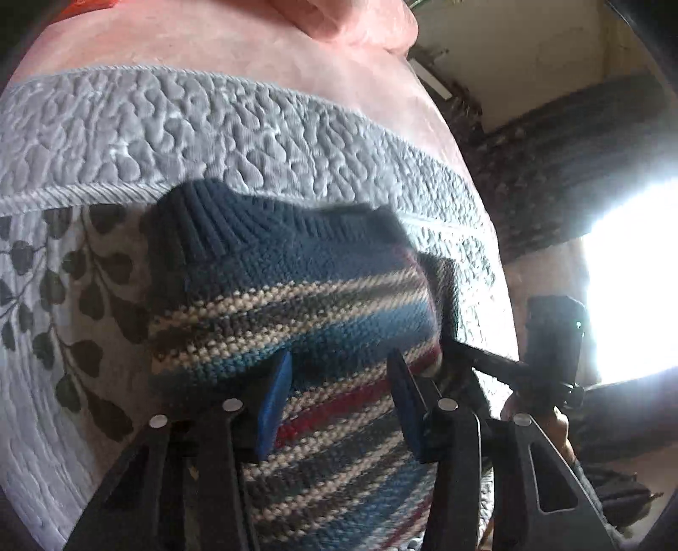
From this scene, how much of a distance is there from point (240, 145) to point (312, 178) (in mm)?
72

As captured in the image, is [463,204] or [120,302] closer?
[120,302]

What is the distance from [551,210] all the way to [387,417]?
2.260 m

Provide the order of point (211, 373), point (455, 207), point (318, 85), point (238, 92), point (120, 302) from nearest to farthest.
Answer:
1. point (211, 373)
2. point (120, 302)
3. point (238, 92)
4. point (318, 85)
5. point (455, 207)

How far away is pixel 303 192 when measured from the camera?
0.691 feet

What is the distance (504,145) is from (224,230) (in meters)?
2.500

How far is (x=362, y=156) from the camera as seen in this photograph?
0.273 m

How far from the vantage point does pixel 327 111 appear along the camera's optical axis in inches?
10.11

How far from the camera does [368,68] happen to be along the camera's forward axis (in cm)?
39.0

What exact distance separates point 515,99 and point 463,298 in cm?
224.1

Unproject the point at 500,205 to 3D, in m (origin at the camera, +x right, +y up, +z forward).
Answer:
(1.383, 0.705, 1.830)

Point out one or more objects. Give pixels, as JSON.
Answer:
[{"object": "bright window", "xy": [637, 275]}]

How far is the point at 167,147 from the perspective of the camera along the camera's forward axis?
0.139 meters

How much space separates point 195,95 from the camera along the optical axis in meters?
0.156

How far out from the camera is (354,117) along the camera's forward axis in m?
0.289

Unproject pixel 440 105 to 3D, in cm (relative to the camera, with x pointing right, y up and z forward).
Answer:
(67.2, 120.9, 131.2)

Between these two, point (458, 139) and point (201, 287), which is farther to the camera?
point (458, 139)

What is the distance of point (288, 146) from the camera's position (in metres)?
0.210
